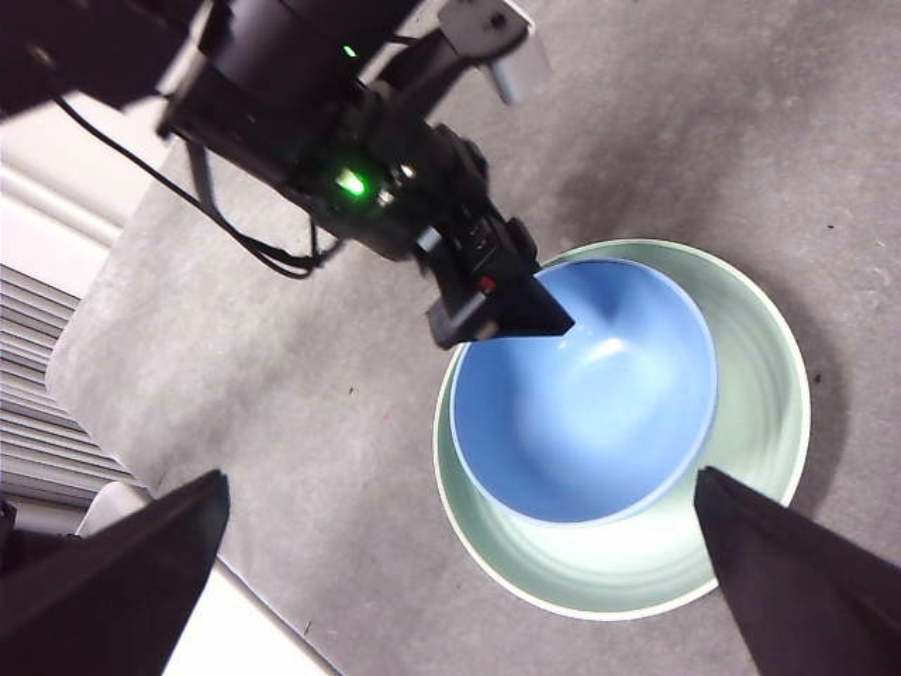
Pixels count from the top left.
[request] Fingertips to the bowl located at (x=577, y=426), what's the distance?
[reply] 236 mm.
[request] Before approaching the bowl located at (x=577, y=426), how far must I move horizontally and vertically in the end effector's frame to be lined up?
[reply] 63 mm to the right, 100 mm down.
